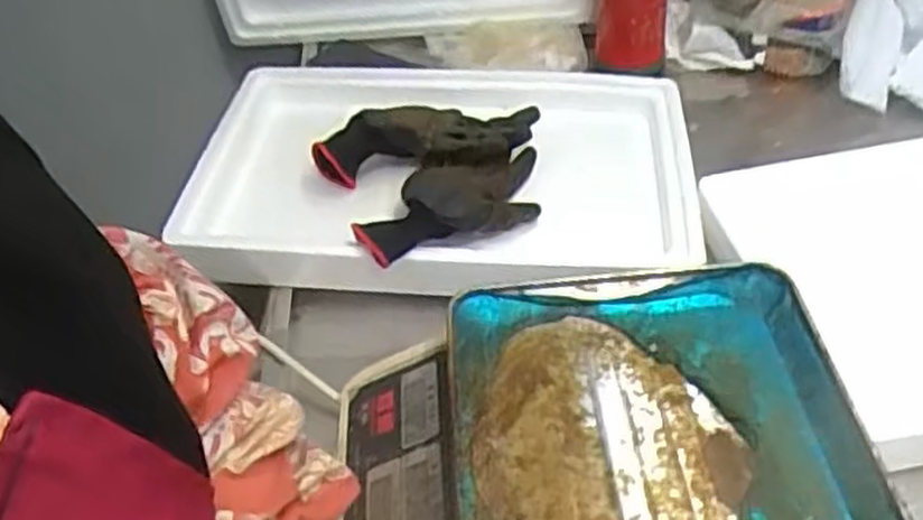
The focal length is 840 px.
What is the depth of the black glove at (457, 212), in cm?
73.9
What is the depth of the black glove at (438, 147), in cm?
80.5
